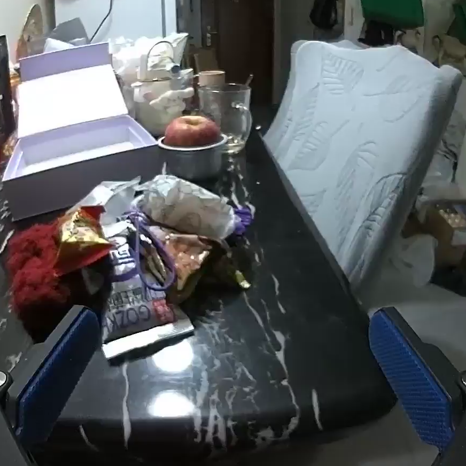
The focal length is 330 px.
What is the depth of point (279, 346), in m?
0.22
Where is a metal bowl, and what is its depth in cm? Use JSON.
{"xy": [188, 163], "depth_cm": 42.6}
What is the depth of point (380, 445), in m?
0.67
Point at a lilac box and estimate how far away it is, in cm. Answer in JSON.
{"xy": [79, 139], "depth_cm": 56.4}
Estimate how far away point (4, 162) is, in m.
0.55
